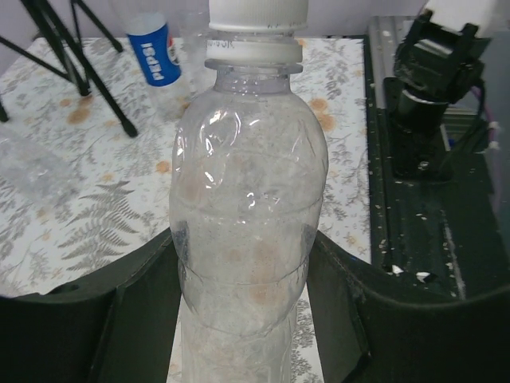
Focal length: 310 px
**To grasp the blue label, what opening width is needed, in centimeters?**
5.0

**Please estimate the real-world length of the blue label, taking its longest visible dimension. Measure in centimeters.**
7.1

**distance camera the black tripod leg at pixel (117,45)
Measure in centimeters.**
62.0

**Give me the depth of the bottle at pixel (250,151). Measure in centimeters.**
9.3

